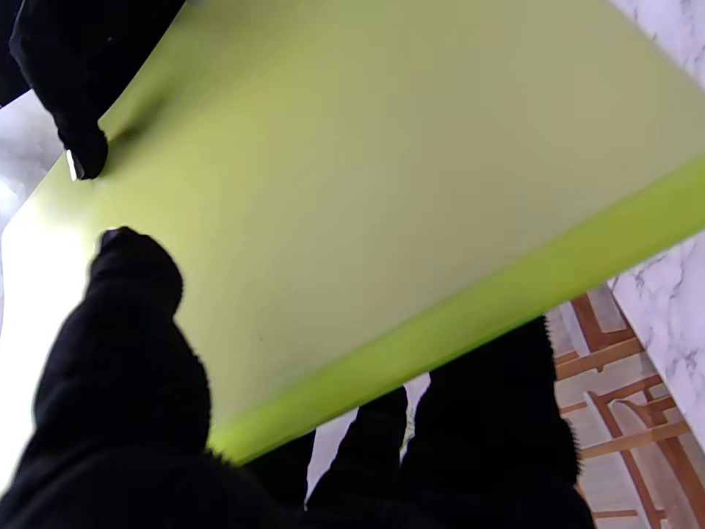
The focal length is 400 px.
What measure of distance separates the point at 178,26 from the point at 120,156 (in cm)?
8.2

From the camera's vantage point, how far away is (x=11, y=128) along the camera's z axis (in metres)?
0.898

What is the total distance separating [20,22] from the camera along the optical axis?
0.182m

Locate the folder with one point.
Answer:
(382, 183)

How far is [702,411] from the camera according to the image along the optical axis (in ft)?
1.099

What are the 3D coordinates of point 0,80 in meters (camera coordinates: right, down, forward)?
(-2.464, -1.287, 2.692)

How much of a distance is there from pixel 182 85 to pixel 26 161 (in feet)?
2.940

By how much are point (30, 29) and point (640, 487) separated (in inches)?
25.38

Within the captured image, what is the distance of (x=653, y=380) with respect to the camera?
478 mm

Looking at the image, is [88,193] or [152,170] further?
[88,193]

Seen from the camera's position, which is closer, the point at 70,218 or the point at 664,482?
the point at 70,218

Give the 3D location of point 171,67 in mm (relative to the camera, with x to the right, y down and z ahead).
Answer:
(-98, -106, 215)

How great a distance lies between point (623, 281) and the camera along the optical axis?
40.5 centimetres

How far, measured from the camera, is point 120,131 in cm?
22.4

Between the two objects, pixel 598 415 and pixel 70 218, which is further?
pixel 598 415

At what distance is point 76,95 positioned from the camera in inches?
7.90

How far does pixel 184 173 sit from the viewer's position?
0.177 meters

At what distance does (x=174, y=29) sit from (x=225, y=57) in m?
0.065
